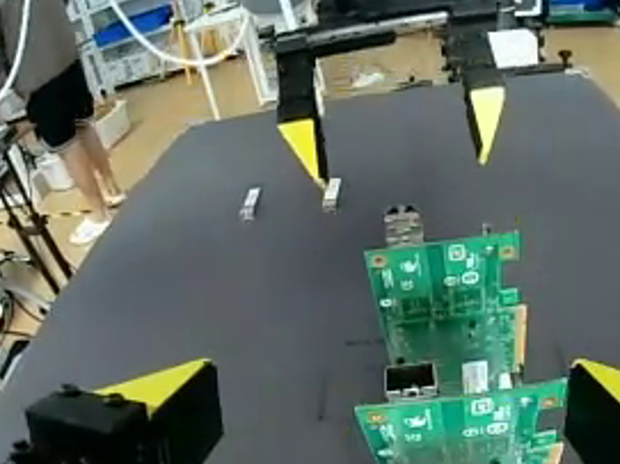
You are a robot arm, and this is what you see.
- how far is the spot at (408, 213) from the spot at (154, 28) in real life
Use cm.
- Just about 445.6 cm.
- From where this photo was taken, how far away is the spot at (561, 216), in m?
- Roughly 0.399 m.
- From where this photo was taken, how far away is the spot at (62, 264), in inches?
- 62.4 in or so.
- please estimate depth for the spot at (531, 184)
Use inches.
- It's about 17.7 in away.
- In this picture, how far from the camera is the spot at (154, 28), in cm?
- I'd say 397.9 cm.
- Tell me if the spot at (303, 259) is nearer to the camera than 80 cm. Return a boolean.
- true
